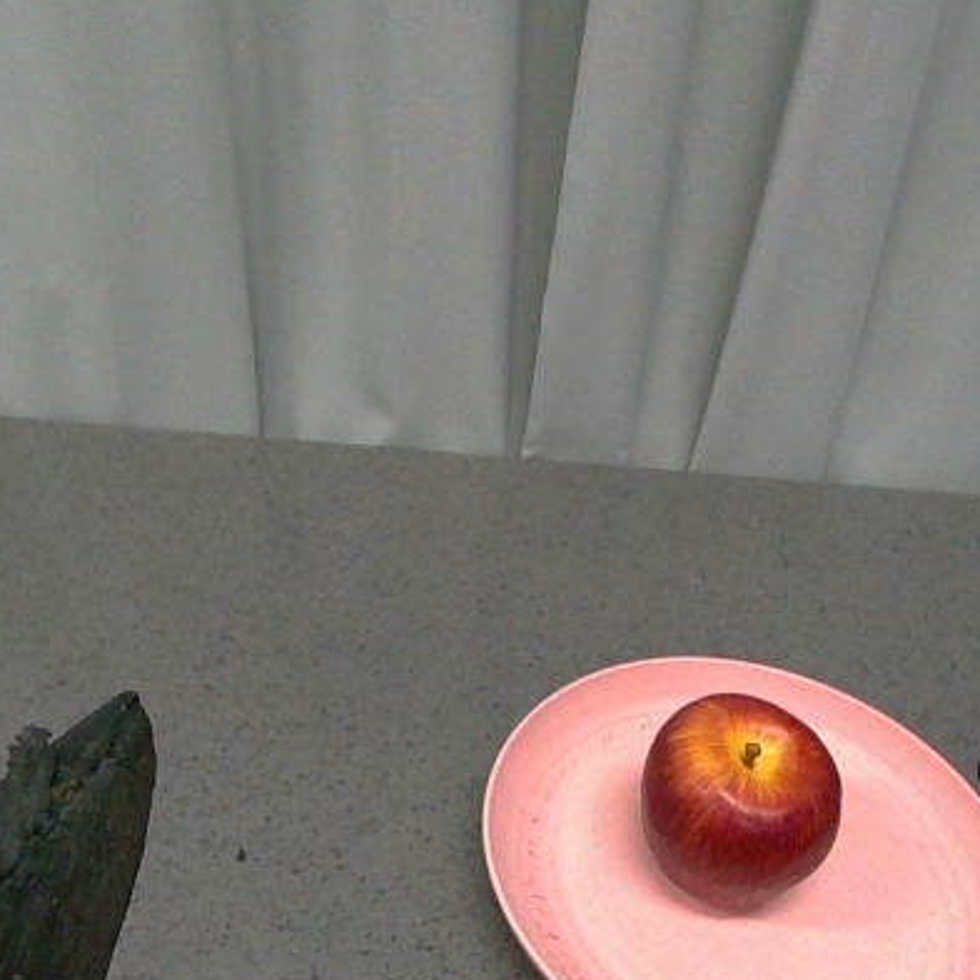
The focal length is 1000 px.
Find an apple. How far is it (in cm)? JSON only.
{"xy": [736, 776], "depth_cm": 38.4}
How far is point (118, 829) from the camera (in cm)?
9.0
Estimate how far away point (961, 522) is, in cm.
70.9
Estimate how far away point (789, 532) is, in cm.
68.1
